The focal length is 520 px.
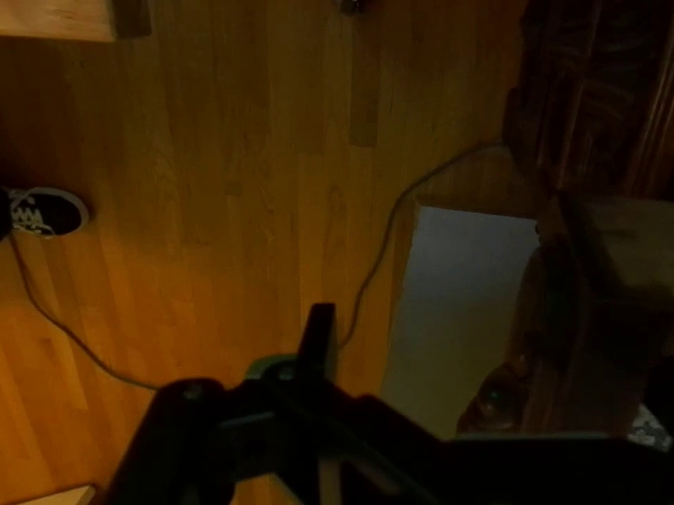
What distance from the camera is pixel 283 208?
1.183 metres

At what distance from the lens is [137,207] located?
1.273 m

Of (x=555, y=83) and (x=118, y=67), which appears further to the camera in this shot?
(x=118, y=67)

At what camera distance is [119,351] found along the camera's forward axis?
1.528 meters

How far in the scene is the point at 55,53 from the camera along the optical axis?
44.41 inches

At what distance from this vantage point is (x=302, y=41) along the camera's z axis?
0.997 m

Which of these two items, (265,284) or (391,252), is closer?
(391,252)

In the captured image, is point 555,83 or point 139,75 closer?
point 555,83

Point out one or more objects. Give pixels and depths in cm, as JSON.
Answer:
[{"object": "black shoe", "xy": [60, 212], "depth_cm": 129.2}]

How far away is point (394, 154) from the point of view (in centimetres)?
106.2

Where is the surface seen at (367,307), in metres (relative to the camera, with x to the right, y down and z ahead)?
(0.075, 0.136, 1.265)

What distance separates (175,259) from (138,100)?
390 mm

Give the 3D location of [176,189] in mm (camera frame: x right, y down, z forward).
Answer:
(-365, -144, 1223)

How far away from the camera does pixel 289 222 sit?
119.7 cm

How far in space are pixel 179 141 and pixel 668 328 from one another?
1.158 meters

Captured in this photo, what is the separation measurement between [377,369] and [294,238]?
0.423 meters

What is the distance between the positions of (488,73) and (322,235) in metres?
0.497

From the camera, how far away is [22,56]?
1.148m
